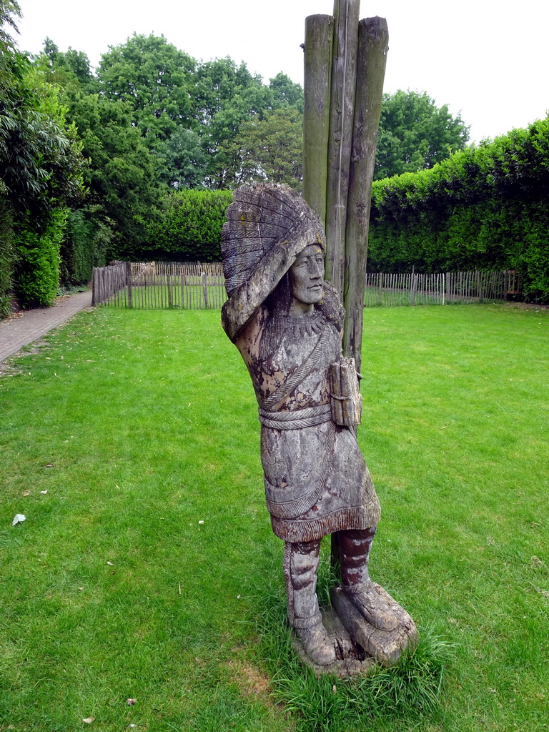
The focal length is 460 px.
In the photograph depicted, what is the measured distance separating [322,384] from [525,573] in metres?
2.57

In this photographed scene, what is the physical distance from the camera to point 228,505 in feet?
14.7

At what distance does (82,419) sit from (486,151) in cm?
1614

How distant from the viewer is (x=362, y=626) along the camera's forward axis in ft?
8.59

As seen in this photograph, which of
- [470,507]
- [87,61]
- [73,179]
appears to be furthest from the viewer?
[87,61]

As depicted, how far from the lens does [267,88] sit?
3856 cm

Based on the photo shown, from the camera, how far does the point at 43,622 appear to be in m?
3.08

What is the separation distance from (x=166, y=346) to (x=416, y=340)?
242 inches

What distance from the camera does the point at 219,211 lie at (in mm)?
27344

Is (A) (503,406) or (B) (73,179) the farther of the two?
(B) (73,179)

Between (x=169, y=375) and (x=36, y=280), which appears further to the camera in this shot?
(x=36, y=280)

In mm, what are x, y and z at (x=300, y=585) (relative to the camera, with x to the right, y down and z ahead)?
(146, 1227, 2553)

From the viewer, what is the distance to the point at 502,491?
4730 millimetres

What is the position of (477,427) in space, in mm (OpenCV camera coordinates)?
(2784, 840, 6262)

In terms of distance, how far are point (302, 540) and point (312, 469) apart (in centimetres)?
40

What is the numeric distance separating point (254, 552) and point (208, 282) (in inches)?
741

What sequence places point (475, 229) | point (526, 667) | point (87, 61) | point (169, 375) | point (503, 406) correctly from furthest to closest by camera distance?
point (87, 61) → point (475, 229) → point (169, 375) → point (503, 406) → point (526, 667)

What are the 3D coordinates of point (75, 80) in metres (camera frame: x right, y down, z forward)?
(-11.16, -16.01, 25.56)

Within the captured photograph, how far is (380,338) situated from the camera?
1158cm

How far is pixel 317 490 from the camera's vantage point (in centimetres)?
243

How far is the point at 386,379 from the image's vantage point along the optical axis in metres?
8.25

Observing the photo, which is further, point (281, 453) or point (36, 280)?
point (36, 280)

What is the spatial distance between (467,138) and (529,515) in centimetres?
3824
